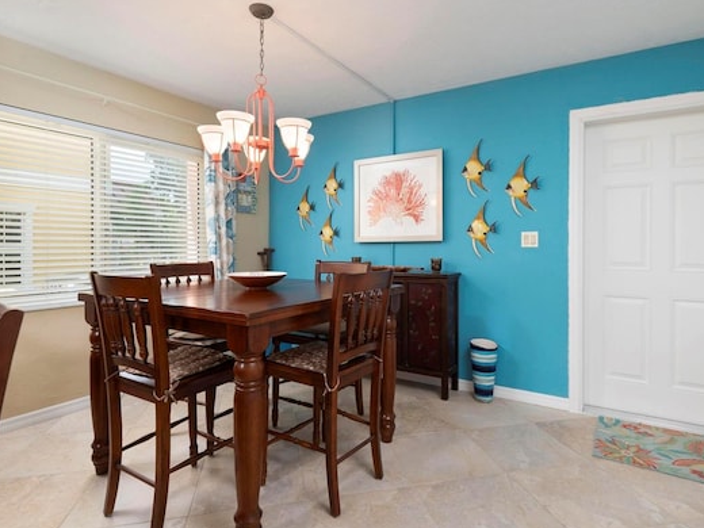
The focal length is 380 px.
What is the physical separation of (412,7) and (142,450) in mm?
2847

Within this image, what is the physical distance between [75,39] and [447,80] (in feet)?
8.33

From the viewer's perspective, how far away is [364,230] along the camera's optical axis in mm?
3593

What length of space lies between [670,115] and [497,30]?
4.20ft

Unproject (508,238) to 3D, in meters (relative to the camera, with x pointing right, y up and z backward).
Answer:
(1.21, 0.19, -2.91)

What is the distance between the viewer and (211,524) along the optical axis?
1.60 meters

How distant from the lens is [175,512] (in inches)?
66.2

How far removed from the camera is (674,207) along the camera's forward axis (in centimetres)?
243

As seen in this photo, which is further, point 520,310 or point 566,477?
point 520,310

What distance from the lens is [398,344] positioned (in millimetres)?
3087

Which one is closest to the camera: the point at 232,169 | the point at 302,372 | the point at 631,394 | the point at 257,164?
the point at 302,372

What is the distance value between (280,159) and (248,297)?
281 centimetres

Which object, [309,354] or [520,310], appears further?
[520,310]

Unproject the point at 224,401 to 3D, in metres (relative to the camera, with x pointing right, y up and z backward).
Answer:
(-0.95, -1.02, -2.90)

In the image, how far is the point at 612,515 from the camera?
5.32ft

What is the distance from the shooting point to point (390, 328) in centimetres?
221

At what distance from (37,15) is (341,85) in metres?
1.92

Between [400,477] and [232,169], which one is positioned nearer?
[400,477]

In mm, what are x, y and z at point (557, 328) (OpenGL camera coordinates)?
(1491, -465, -2743)

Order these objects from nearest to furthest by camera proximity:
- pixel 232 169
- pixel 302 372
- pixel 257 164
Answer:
1. pixel 302 372
2. pixel 257 164
3. pixel 232 169

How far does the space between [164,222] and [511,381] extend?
10.4 feet

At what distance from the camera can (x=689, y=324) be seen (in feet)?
7.91

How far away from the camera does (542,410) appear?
106 inches
